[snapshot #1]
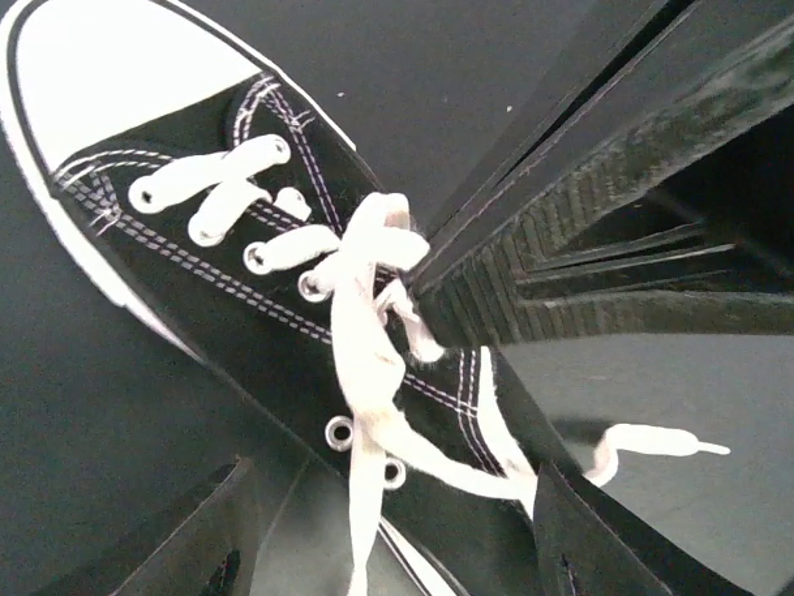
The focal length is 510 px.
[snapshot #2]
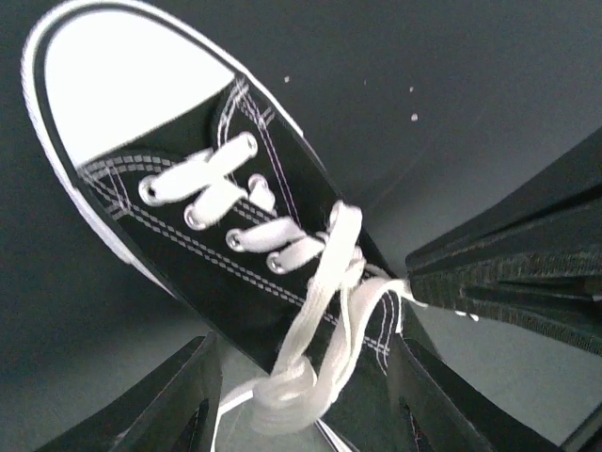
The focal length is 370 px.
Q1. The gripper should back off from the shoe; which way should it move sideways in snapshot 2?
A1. right

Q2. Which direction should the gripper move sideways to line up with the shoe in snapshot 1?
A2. left

